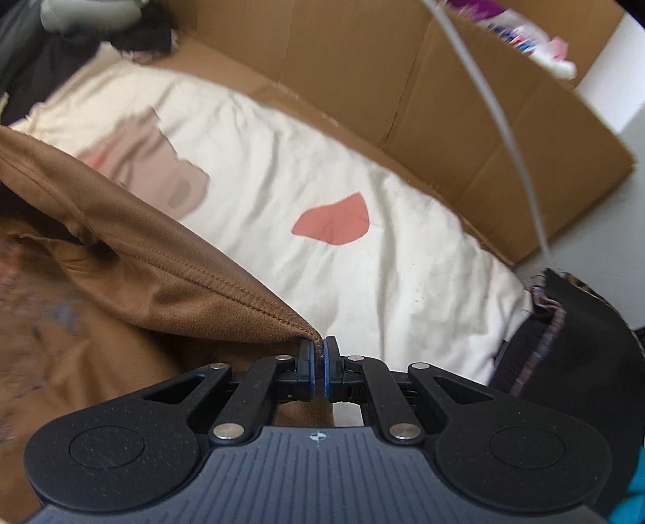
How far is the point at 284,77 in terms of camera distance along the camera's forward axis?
396 mm

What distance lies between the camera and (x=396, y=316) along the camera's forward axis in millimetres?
261

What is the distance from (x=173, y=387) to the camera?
0.072 meters

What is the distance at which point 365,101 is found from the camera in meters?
0.332

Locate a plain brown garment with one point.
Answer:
(120, 258)

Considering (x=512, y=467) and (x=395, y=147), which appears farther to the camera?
(x=395, y=147)

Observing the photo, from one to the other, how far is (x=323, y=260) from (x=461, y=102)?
0.707ft

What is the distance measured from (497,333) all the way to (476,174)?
6.81 inches

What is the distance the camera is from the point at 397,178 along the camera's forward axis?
0.327m

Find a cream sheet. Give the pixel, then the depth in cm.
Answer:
(403,258), 28.3 cm

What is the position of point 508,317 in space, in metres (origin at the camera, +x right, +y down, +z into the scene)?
(0.204, 0.046, 0.279)

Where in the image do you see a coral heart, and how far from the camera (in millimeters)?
[334, 222], 291 millimeters

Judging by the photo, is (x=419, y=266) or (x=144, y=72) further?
(x=144, y=72)

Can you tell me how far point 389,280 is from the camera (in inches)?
10.78

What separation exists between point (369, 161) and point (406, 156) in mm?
53

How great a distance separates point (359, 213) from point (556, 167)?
8.29 inches

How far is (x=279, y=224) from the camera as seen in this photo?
0.283m

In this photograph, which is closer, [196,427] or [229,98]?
[196,427]

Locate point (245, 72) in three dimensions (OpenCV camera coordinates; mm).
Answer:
(-132, -349, 419)

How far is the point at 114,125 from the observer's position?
301 mm
